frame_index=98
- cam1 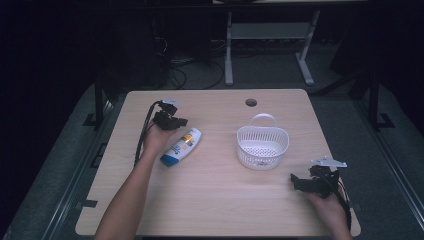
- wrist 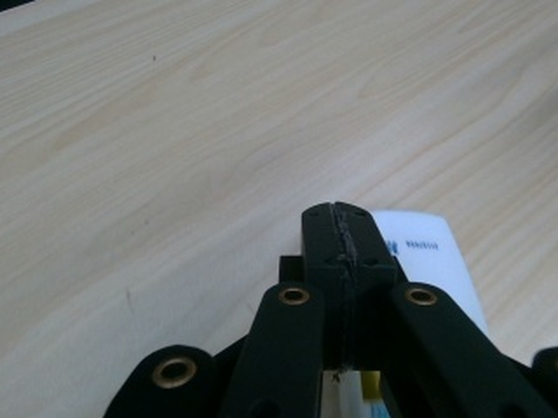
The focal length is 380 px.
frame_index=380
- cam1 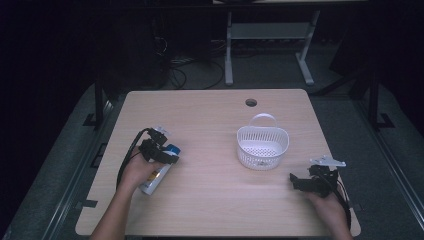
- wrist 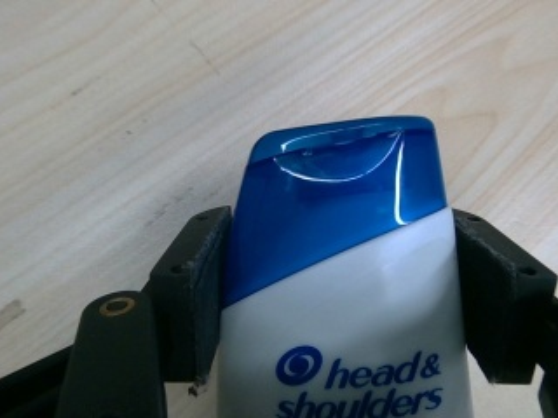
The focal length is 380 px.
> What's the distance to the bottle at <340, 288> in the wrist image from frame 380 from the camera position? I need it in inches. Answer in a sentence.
The bottle at <340, 288> in the wrist image from frame 380 lies at roughly 3.0 in from the camera.
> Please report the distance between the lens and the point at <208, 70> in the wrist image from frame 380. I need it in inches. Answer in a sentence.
The estimated depth of the point at <208, 70> in the wrist image from frame 380 from the camera is 6.0 in.
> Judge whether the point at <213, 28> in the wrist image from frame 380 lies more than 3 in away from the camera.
yes
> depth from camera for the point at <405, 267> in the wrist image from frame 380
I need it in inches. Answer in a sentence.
The point at <405, 267> in the wrist image from frame 380 appears at a camera distance of 3.0 in.
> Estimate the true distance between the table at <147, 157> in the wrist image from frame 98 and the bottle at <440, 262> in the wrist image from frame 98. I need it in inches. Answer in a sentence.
The estimated distance from the bottle at <440, 262> in the wrist image from frame 98 to the table at <147, 157> in the wrist image from frame 98 is 5.8 in.
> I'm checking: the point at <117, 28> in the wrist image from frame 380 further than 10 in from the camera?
no
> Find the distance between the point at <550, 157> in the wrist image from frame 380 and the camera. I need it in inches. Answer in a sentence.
The point at <550, 157> in the wrist image from frame 380 sits 5.8 in from the camera.
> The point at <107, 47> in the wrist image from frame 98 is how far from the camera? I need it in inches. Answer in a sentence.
The distance between the lens and the point at <107, 47> in the wrist image from frame 98 is 9.1 in.
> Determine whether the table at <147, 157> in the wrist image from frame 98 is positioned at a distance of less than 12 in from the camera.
yes
